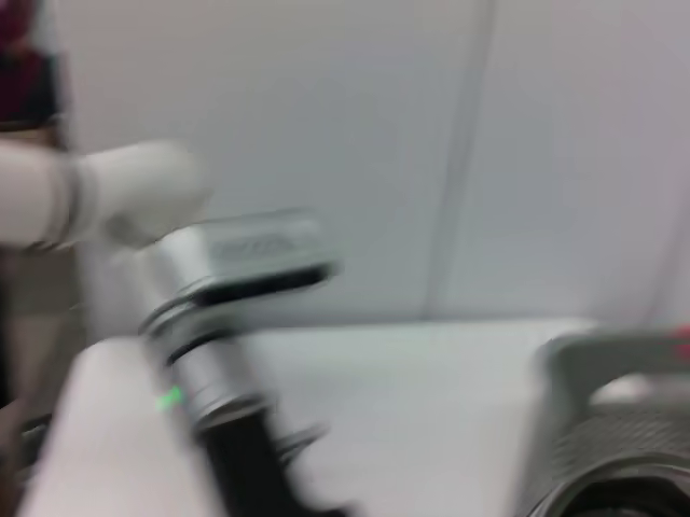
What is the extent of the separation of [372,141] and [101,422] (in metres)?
0.367

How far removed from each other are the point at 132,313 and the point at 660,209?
0.590m

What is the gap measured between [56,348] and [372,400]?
1.304 metres

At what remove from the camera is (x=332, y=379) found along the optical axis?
0.667 m

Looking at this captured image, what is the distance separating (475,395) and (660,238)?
285 millimetres

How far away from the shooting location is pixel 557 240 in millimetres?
731

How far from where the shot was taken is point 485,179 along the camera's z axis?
0.679 metres

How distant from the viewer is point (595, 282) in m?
0.769

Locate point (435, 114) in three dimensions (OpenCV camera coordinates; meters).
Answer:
(0.081, -0.144, 0.635)

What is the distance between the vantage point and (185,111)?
0.616 metres

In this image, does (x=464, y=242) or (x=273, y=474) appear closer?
(x=273, y=474)

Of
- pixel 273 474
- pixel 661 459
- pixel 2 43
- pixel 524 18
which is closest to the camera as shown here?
pixel 273 474

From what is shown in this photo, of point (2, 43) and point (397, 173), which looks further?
point (2, 43)

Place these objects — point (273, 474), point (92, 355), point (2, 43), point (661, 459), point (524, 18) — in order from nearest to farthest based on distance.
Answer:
point (273, 474) → point (661, 459) → point (524, 18) → point (92, 355) → point (2, 43)

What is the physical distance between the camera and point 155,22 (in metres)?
0.572

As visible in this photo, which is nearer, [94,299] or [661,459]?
[661,459]

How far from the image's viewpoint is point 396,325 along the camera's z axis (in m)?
0.752

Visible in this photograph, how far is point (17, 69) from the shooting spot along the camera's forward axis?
6.250ft

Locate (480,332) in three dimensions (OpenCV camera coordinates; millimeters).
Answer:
(147, 80, 750)

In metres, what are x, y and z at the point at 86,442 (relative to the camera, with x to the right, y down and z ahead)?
(-0.234, 0.158, 0.581)

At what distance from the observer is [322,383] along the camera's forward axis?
0.661 meters

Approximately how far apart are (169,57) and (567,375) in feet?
1.407

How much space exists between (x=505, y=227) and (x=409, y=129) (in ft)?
0.533
